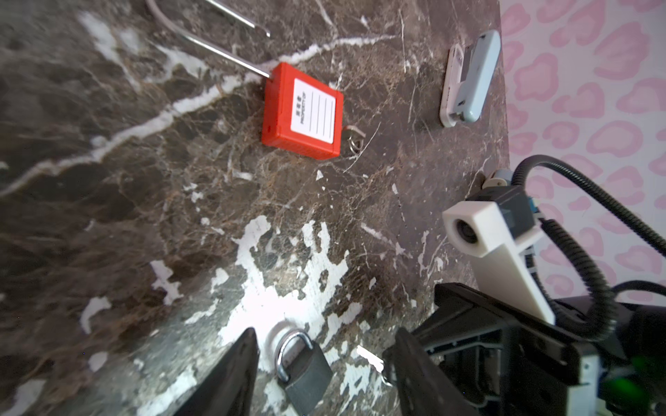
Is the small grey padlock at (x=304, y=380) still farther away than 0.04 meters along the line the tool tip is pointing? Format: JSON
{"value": false}
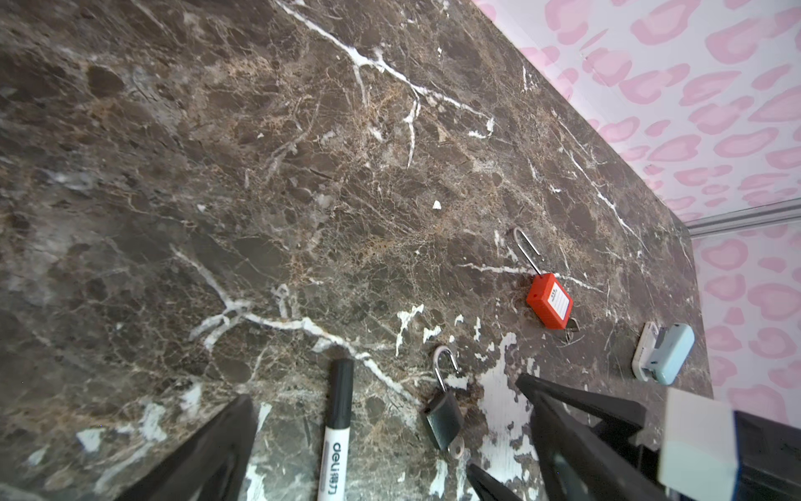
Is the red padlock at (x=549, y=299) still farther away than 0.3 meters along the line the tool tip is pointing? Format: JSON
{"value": false}
